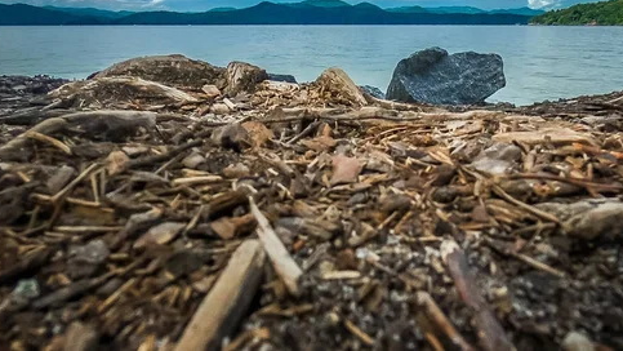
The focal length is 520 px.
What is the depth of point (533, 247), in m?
0.324
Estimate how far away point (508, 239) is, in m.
0.332
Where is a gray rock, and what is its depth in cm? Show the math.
Location: (167, 71)
Endpoints: (90, 75), (225, 74)
Size in pixels = √((225 − 90)² + (75 − 74)²) = 135 px
Physical size ≈ 27.8 cm
Distance = focal length × physical size ÷ size in pixels = 520 × 27.8 ÷ 135 = 107.1 cm
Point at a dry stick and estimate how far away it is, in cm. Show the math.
Location: (276, 252)
Endpoints: (248, 198), (299, 293)
Size in pixels = √((299 − 248)² + (293 − 198)²) = 108 px
Physical size ≈ 6.6 cm
Distance = focal length × physical size ÷ size in pixels = 520 × 6.6 ÷ 108 = 31.8 cm
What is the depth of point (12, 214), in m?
0.344
